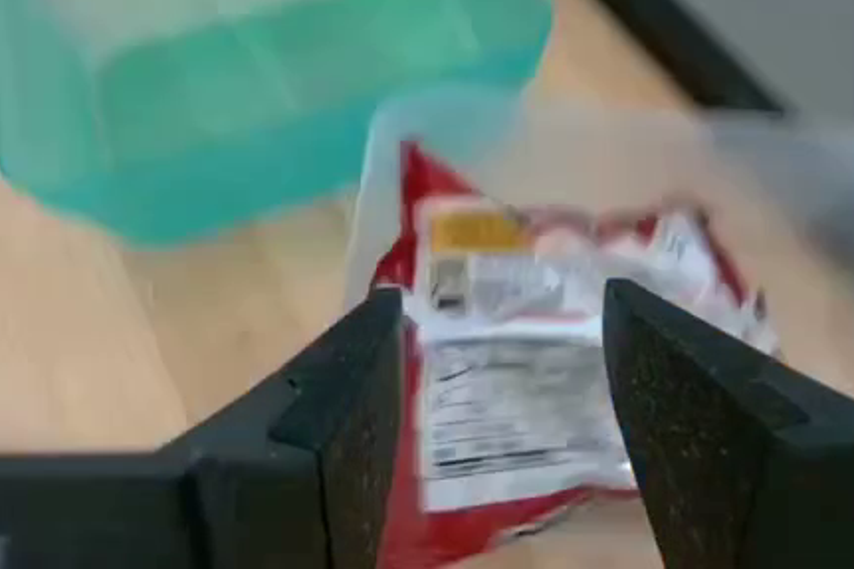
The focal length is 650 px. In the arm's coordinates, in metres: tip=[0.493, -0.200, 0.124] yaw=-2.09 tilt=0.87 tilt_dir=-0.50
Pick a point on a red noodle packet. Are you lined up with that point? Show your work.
Red noodle packet: at (530, 359)
Spot straight below the gripper: (487, 407)
Gap right in the image ≈ 0.011 m
Gap up in the image ≈ 0.012 m
Image right, in the arm's axes = (cos(yaw), sin(yaw)) = (cos(-2.09), sin(-2.09)) = (-0.496, -0.868)
Image up, in the arm's axes = (-sin(yaw), cos(yaw)) = (0.868, -0.496)
Move = gap right · image right + gap up · image up = 0.011 · (-0.496, -0.868) + 0.012 · (0.868, -0.496) = (0.005, -0.015) m
Target = tip + move = (0.493, -0.200) + (0.005, -0.015) = (0.498, -0.215) m
Distance to move = √(0.005² + (-0.015)²) = 0.016 m
Lined up (within 0.02 m)? 0.016 < 0.02, so yes
